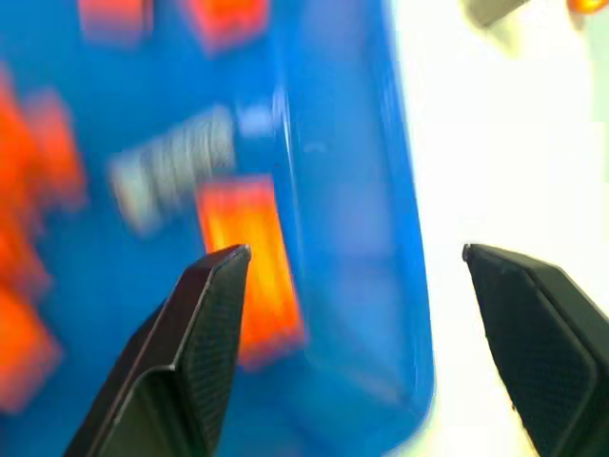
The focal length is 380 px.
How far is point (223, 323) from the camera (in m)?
0.076
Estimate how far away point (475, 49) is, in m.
0.304
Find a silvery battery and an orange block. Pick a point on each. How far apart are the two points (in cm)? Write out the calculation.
Silvery battery: at (155, 176), depth ~ 13.6 cm
Orange block: at (238, 211), depth ~ 15.3 cm
Difference across the image ~ 3.0 cm
Depth difference = 15.3 - 13.6 = 1.7 cm
Total distance = sqrt(difference across the image**2 + depth difference**2) = sqrt(3.0**2 + 1.7**2) = 3.4 cm
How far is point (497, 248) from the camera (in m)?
0.092
